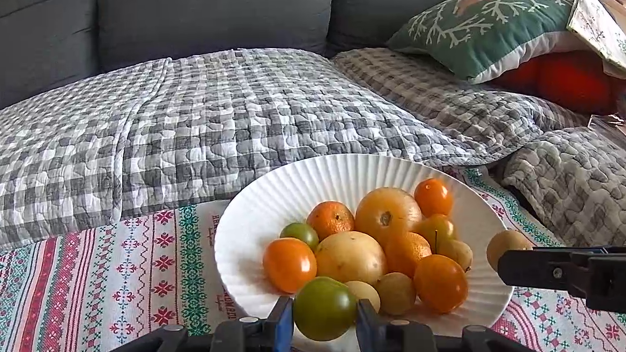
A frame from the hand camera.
(1) I'd like to know which is nearer the camera: the white ribbed plate or the small round green tomato at column 324, row 307.
Solution: small round green tomato
(2) what depth is the small brown round fruit at column 506, row 240 at
I need it in centimeters. Just the number.
Solution: 17.2
(3) please estimate depth for the patterned cloth at column 45, row 307
I need it in centimeters. Just the number.
Solution: 21.1
(4) will need to grip the small round green tomato at column 324, row 307, how wide is it
I need it in centimeters. Just the number.
Solution: 2.8
